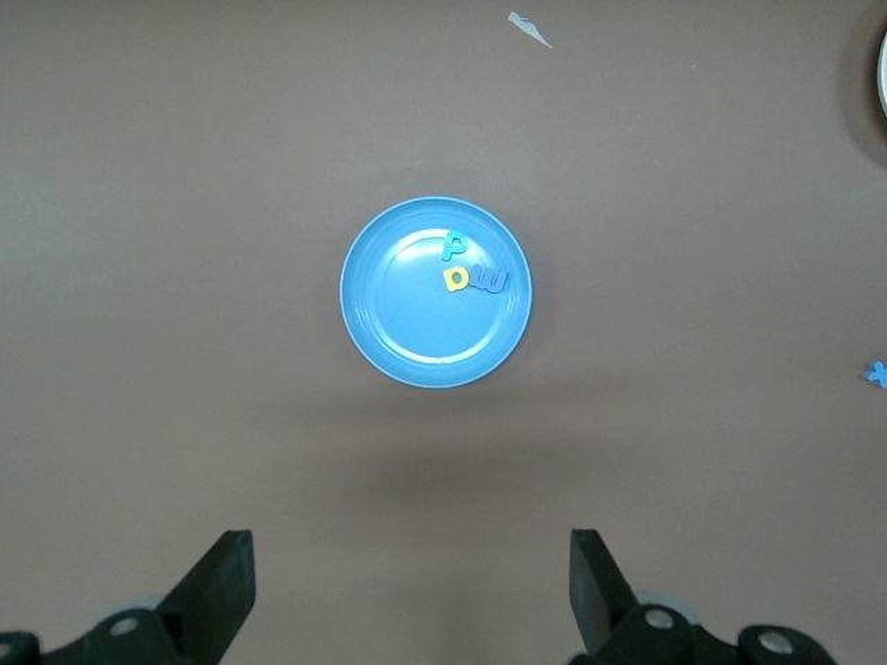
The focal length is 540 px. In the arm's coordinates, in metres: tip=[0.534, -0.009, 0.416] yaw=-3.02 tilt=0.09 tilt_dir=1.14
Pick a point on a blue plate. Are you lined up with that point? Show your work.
Blue plate: pixel (435, 290)
Where the gripper would land: (455, 334)
Offset right in the picture: about -0.020 m
Offset up in the picture: about 0.047 m
Picture right, in the arm's axes = (cos(yaw), sin(yaw)) = (cos(-3.02), sin(-3.02)) = (-0.993, -0.121)
Picture up, in the arm's axes = (-sin(yaw), cos(yaw)) = (0.121, -0.993)
Move = offset right * picture right + offset up * picture up = -0.020 * (-0.993, -0.121) + 0.047 * (0.121, -0.993) = (0.026, -0.044) m
Target = tip + move = (0.534, -0.009) + (0.026, -0.044) = (0.560, -0.053) m
Distance to move = sqrt(0.026^2 + (-0.044)^2) = 0.051 m
Lined up (within 0.02 m)? 0.051 >= 0.02, so no
